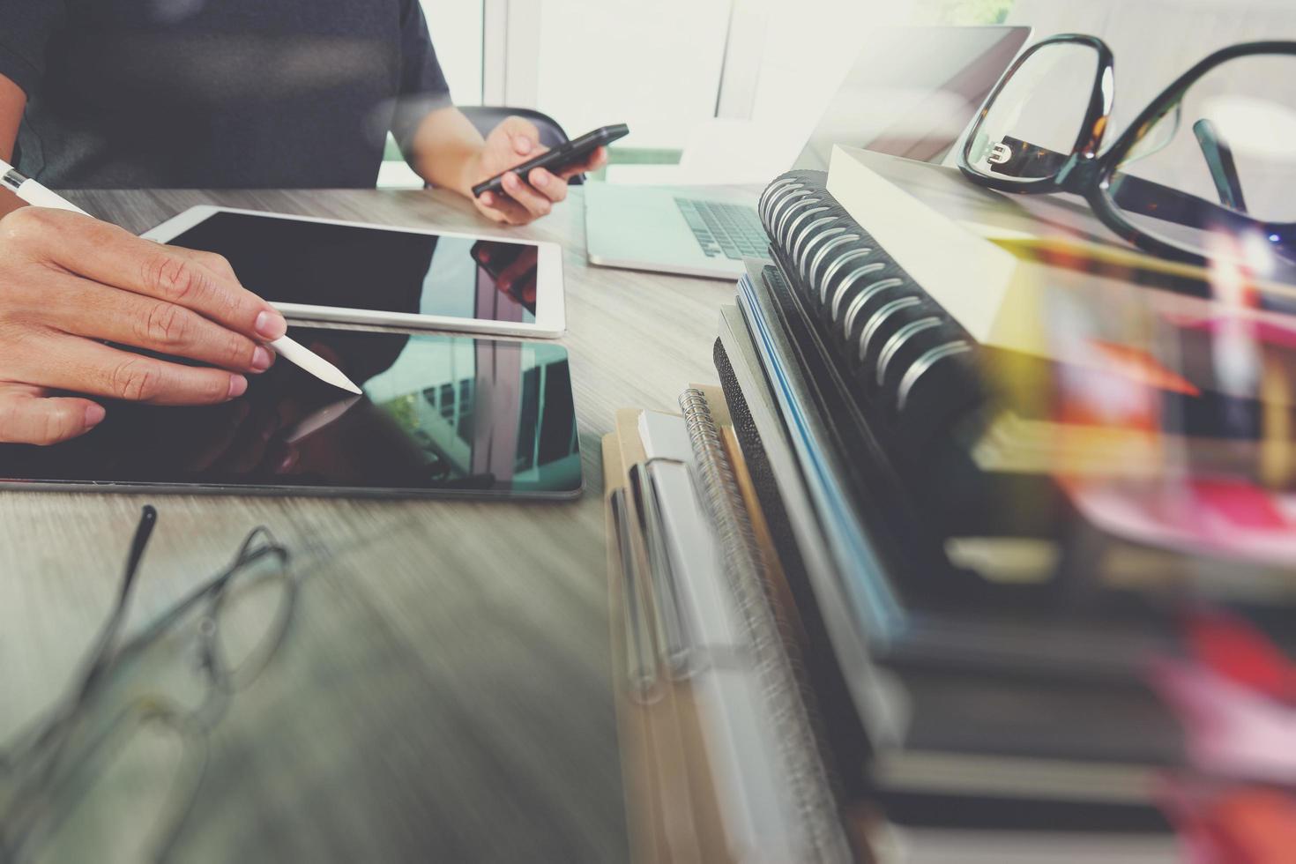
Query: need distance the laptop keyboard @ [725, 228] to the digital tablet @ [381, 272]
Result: 27.1 cm
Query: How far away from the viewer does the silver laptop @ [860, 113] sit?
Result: 61.2 cm
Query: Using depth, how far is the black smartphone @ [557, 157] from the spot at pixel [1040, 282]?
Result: 42.9 cm
